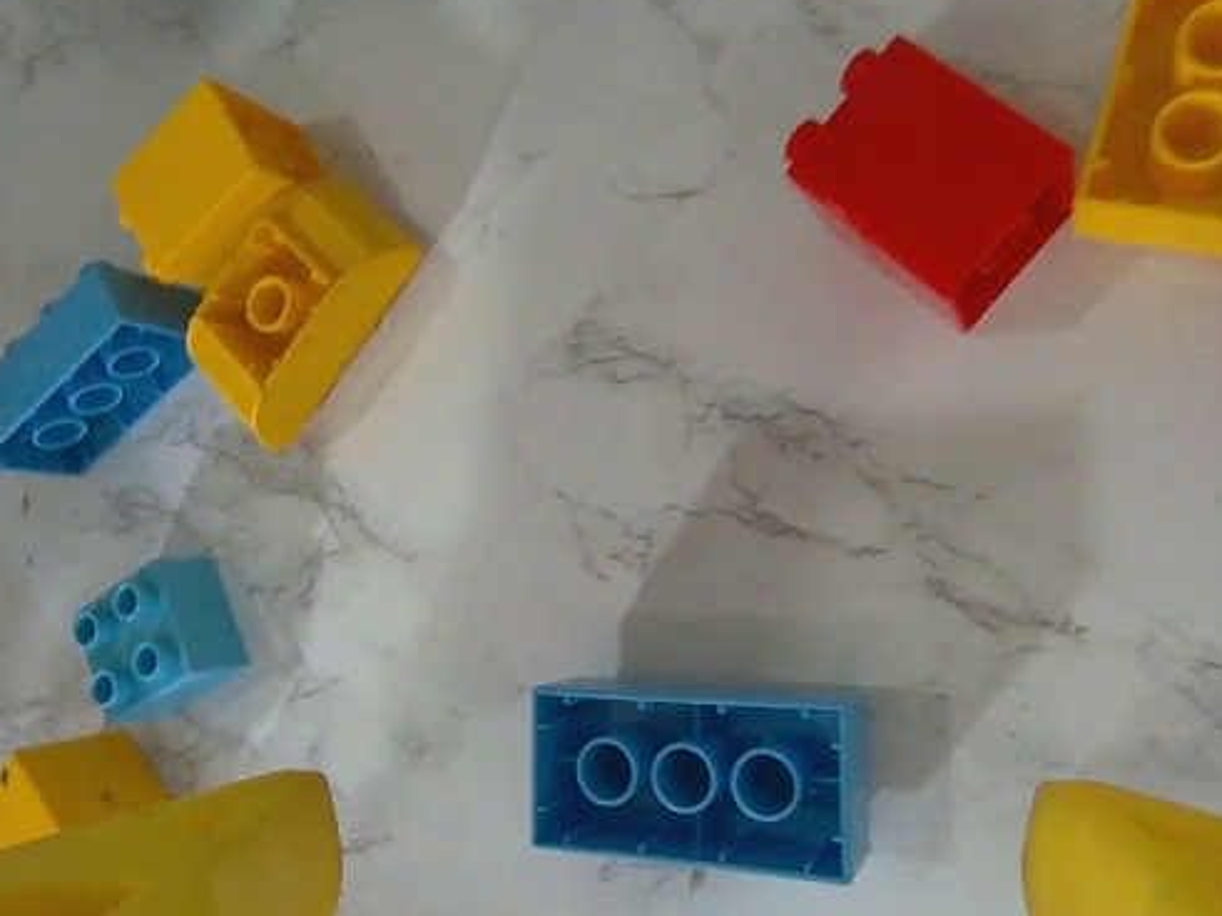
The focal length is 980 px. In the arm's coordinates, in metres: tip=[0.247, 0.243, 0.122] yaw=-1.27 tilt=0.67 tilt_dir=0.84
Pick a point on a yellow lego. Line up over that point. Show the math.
Yellow lego: at (1193, 158)
Where the gripper would land: (888, 707)
Error right in the picture ≈ 0.057 m
Error up in the picture ≈ 0.095 m
Picture right, in the arm's axes = (cos(yaw), sin(yaw)) = (cos(-1.27), sin(-1.27)) = (0.296, -0.955)
Picture up, in the arm's axes = (-sin(yaw), cos(yaw)) = (0.955, 0.296)
Move = error right * picture right + error up * picture up = 0.057 * (0.296, -0.955) + 0.095 * (0.955, 0.296) = (0.108, -0.026) m
Goal = tip + move = (0.247, 0.243) + (0.108, -0.026) = (0.355, 0.217) m
Length of the move = sqrt(0.108^2 + (-0.026)^2) = 0.111 m
Lined up before moving (within 0.02 m)? 0.111 >= 0.02, so no
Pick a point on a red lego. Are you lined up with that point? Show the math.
Red lego: at (922, 163)
Where the gripper would land: (888, 707)
Error right in the picture ≈ 0.014 m
Error up in the picture ≈ 0.095 m
Picture right, in the arm's axes = (cos(yaw), sin(yaw)) = (cos(-1.27), sin(-1.27)) = (0.296, -0.955)
Picture up, in the arm's axes = (-sin(yaw), cos(yaw)) = (0.955, 0.296)
Move = error right * picture right + error up * picture up = 0.014 * (0.296, -0.955) + 0.095 * (0.955, 0.296) = (0.095, 0.015) m
Goal = tip + move = (0.247, 0.243) + (0.095, 0.015) = (0.342, 0.258) m
Length of the move = sqrt(0.095^2 + 0.015^2) = 0.096 m
Lined up (within 0.02 m)? 0.096 >= 0.02, so no
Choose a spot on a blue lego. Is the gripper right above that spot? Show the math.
Blue lego: at (752, 777)
Where the gripper would land: (888, 707)
Error right in the picture ≈ -0.023 m
Error up in the picture ≈ -0.013 m
Picture right, in the arm's axes = (cos(yaw), sin(yaw)) = (cos(-1.27), sin(-1.27)) = (0.296, -0.955)
Picture up, in the arm's axes = (-sin(yaw), cos(yaw)) = (0.955, 0.296)
Move = error right * picture right + error up * picture up = -0.023 * (0.296, -0.955) + (-0.013) * (0.955, 0.296) = (-0.019, 0.018) m
Goal = tip + move = (0.247, 0.243) + (-0.019, 0.018) = (0.228, 0.261) m
Length of the move = sqrt((-0.019)^2 + 0.018^2) = 0.026 m
Lined up (within 0.02 m)? 0.026 >= 0.02, so no
